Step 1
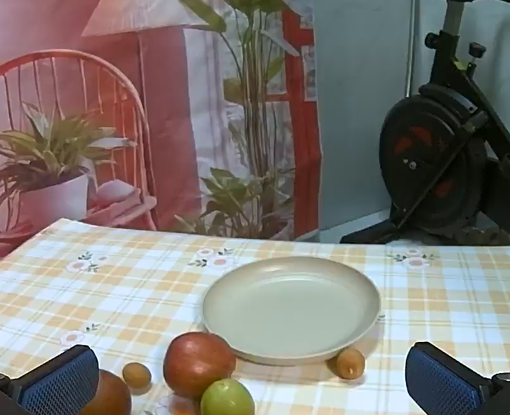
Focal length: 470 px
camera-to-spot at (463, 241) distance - 1.6 m.
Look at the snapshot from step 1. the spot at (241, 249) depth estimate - 0.7 m.
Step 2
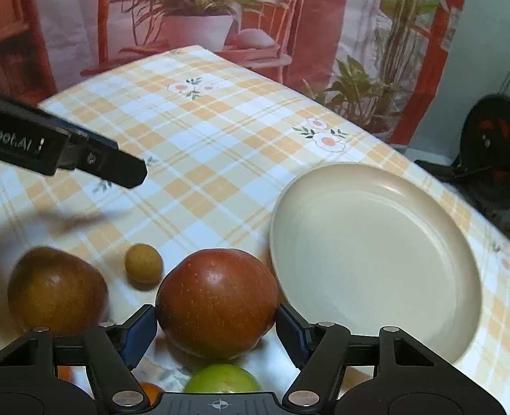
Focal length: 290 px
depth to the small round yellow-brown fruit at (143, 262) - 0.2 m.
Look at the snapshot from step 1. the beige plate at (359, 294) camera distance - 0.5 m.
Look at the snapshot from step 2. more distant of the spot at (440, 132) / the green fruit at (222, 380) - The spot at (440, 132).
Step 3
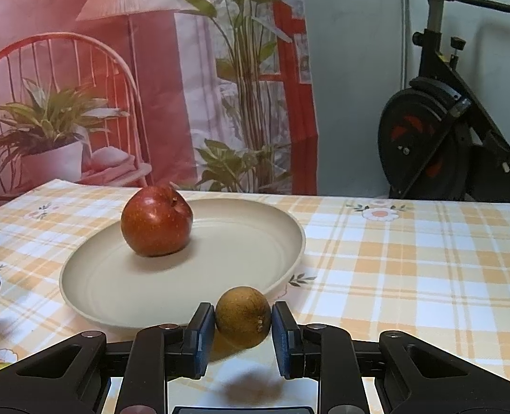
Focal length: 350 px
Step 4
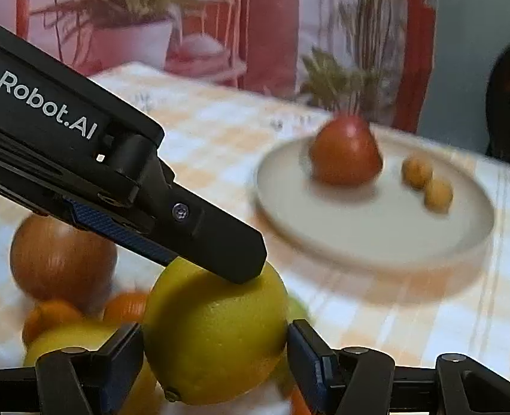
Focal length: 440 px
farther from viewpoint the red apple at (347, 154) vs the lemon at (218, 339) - The red apple.
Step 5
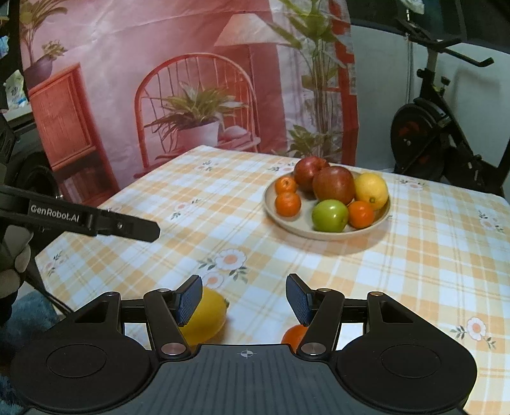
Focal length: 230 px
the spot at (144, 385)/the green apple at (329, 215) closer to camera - The spot at (144, 385).
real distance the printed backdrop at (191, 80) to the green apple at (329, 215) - 0.6 m.
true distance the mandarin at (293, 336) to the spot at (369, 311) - 0.1 m.
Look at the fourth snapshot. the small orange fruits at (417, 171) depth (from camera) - 0.4 m.
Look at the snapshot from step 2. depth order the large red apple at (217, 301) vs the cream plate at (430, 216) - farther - The cream plate.
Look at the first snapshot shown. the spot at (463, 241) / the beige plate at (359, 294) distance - 1.2 m.
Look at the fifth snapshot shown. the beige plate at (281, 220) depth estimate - 0.3 m.
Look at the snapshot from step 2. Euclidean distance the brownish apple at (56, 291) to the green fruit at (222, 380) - 0.1 m.
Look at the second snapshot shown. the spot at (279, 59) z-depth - 0.6 m.
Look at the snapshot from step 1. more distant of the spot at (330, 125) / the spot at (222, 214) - The spot at (330, 125).
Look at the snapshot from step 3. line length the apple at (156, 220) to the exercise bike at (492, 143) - 0.8 m.
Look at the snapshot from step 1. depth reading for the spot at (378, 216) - 1.9 m.
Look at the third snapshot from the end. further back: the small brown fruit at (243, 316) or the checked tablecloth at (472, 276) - The checked tablecloth.
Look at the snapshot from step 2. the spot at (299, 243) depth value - 0.2 m.
